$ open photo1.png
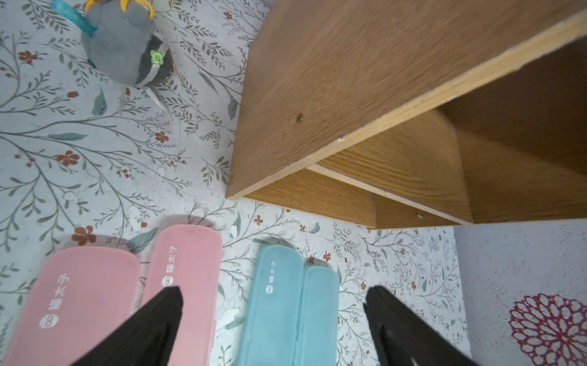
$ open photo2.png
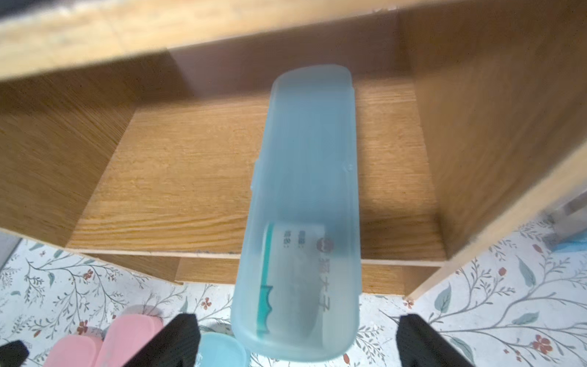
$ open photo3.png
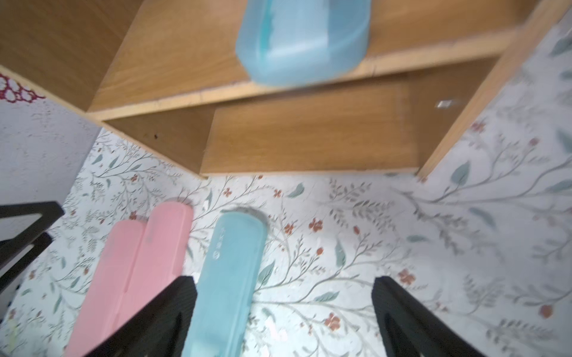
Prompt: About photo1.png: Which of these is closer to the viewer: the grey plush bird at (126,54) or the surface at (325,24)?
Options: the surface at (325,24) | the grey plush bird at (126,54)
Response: the surface at (325,24)

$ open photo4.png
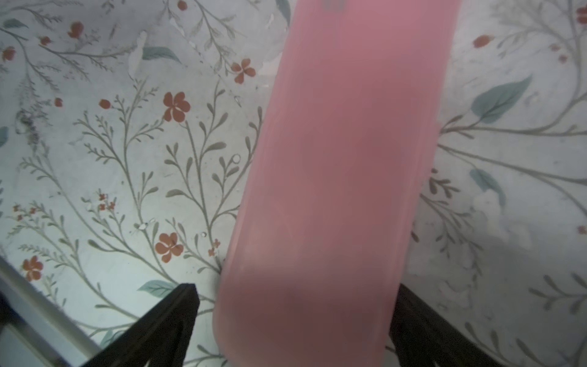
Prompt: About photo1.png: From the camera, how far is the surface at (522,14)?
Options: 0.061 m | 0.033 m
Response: 0.061 m

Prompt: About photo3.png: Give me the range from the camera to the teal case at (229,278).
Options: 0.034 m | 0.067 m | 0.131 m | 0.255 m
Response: 0.255 m

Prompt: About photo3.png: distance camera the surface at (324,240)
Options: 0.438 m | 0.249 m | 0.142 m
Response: 0.249 m

